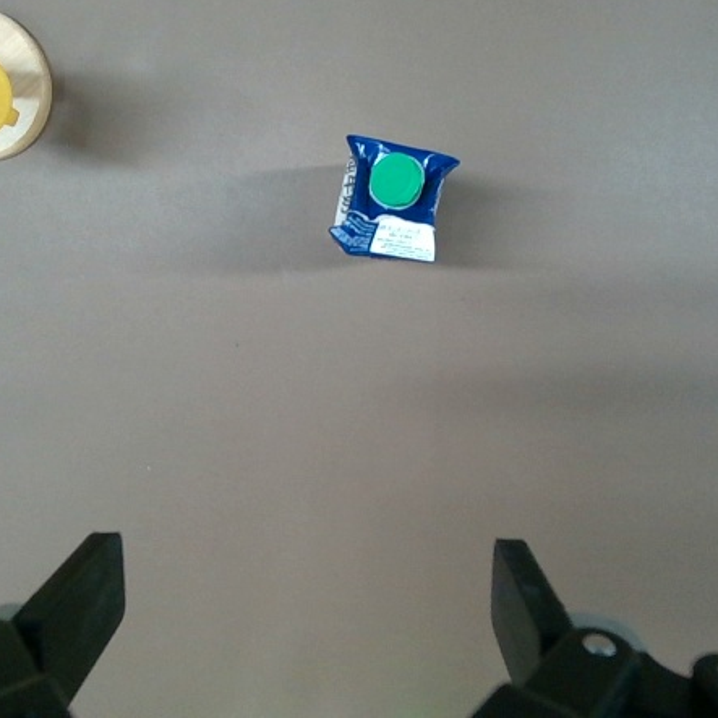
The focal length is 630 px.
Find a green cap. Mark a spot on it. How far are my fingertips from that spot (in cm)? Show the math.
Where the fingertips would meet: at (309, 573), depth ≈ 16.4 cm
Green cap: at (396, 182), depth ≈ 37.1 cm
Ahead = object depth - fingertip depth = 37.1 - 16.4 = 20.7 cm
Right of the fingertips ≈ 3.8 cm
Down from the fingertips ≈ -15.3 cm
Straight-line distance = √(ahead² + right² + down²) = √(20.7² + 3.8² + (-15.3)²) = 26.0 cm
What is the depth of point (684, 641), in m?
0.634
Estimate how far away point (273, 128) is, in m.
0.562
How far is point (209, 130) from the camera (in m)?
0.564
